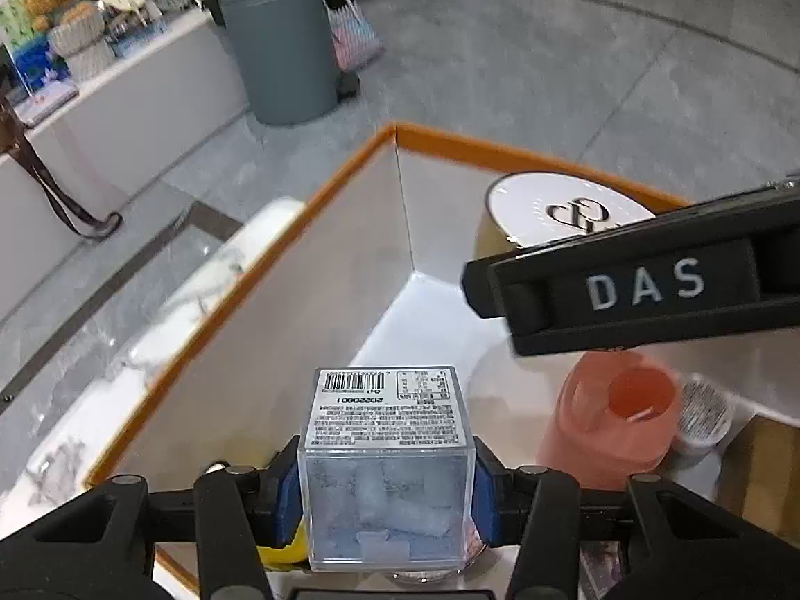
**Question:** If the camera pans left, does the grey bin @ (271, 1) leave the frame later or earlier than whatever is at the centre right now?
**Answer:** later

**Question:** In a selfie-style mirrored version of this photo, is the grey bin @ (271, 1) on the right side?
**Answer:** yes

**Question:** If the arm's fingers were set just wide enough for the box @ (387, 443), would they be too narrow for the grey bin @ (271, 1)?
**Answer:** yes

